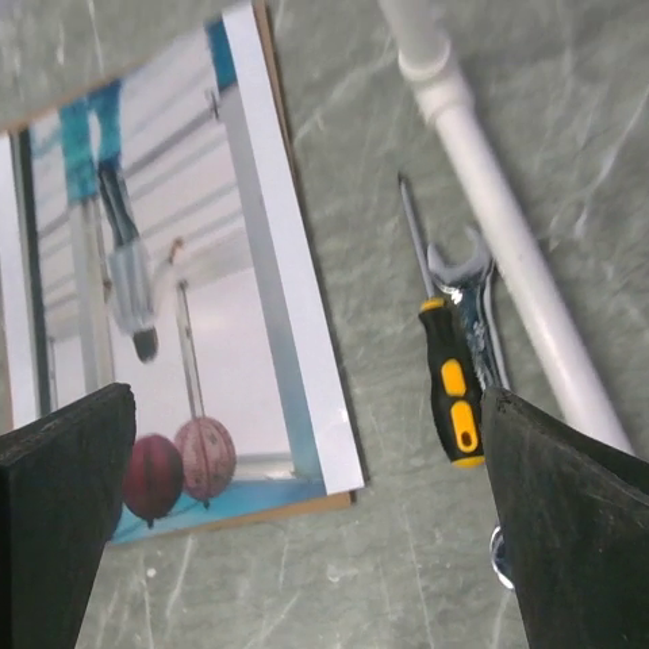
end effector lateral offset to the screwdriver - right by 0.082m
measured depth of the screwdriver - 0.346m
